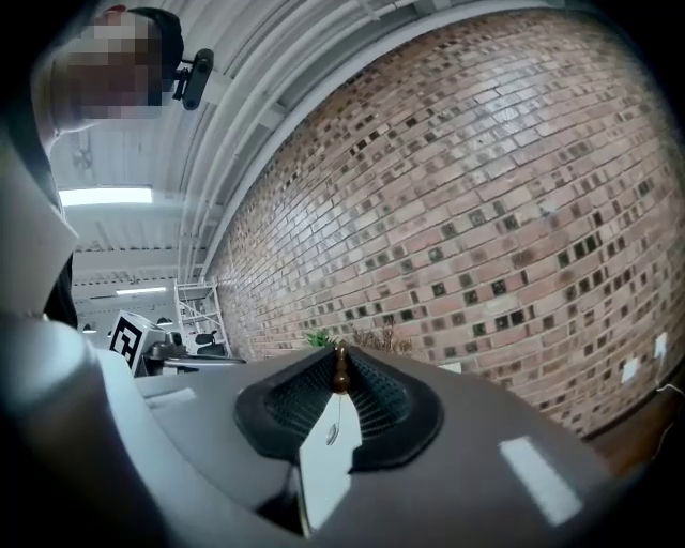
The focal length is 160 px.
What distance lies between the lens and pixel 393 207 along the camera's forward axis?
0.594m

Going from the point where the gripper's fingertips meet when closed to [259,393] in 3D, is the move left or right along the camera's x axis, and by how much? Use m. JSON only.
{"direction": "left", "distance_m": 0.023}

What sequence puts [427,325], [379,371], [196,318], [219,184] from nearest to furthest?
[379,371], [427,325], [219,184], [196,318]

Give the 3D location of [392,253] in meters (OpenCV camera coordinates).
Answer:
(0.188, -0.067, 0.610)

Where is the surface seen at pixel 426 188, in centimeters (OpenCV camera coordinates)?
(30.1, -29.7, 51.4)

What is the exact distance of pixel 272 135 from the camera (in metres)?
1.099

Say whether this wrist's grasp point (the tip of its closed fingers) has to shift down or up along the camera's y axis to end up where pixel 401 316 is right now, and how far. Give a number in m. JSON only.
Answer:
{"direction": "down", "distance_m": 0.126}

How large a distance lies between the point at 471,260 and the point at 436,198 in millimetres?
246

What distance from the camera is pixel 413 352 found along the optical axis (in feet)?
1.880

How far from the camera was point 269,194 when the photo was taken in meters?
1.113

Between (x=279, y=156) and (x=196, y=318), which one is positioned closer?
(x=279, y=156)

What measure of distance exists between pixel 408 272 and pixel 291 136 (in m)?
1.234

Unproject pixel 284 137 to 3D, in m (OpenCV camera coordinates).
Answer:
(-0.461, -1.028, 0.997)

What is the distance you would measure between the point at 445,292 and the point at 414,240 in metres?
0.217

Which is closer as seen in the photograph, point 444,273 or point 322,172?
point 444,273

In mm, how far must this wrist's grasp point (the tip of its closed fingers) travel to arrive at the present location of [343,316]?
680

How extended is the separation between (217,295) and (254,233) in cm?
169.3

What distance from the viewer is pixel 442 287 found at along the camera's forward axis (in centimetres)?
50.8

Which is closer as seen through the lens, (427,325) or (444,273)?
(444,273)

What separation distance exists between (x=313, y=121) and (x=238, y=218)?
122.1 cm

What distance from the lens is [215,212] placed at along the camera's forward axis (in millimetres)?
1801

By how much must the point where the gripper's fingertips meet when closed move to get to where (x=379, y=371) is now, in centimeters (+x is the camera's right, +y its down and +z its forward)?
(2.4, -0.5, -3.8)

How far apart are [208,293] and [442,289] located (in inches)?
136.70

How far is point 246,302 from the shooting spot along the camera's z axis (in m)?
1.432

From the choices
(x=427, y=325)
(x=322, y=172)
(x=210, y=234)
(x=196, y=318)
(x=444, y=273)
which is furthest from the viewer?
(x=210, y=234)

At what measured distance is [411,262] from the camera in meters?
0.568

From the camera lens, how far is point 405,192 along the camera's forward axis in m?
0.561
